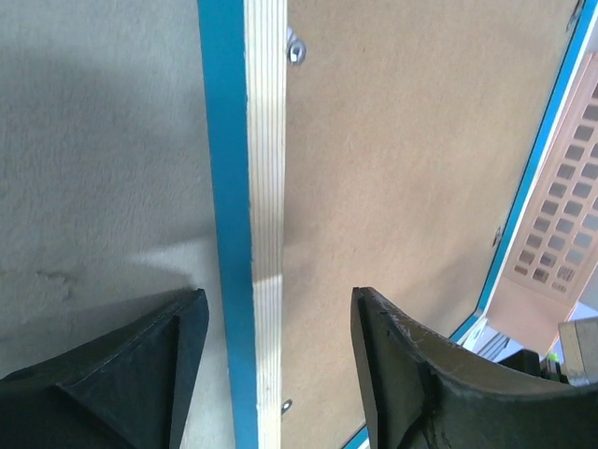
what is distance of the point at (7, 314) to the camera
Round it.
Maybe 4 inches.
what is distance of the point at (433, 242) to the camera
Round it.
Maybe 12 inches.
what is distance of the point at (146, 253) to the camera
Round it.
Maybe 5 inches.
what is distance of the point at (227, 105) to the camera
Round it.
Maybe 5 inches.
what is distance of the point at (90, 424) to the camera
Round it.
Maybe 3 inches.
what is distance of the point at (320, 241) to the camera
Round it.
Maybe 7 inches.
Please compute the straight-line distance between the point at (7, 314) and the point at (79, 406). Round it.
2 inches
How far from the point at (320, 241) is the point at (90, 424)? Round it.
About 5 inches.
